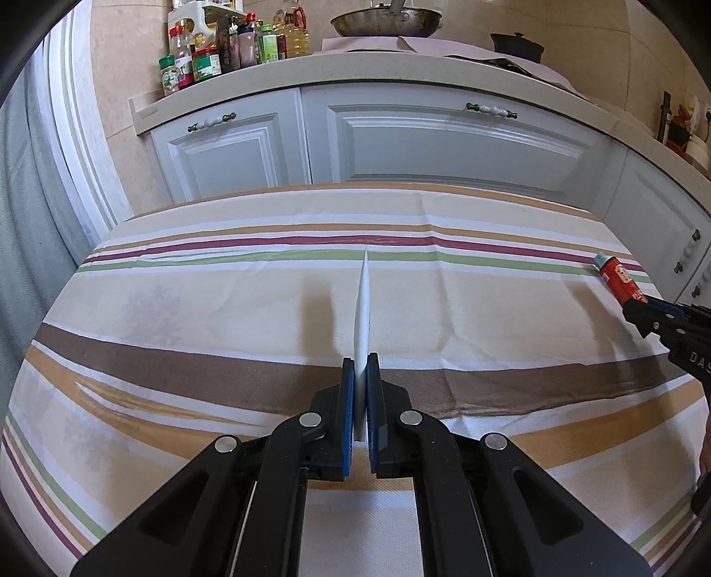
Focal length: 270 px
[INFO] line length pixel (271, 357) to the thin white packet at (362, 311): 0.06 m.
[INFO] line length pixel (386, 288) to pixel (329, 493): 0.13 m.
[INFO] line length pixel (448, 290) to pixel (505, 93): 0.53 m.
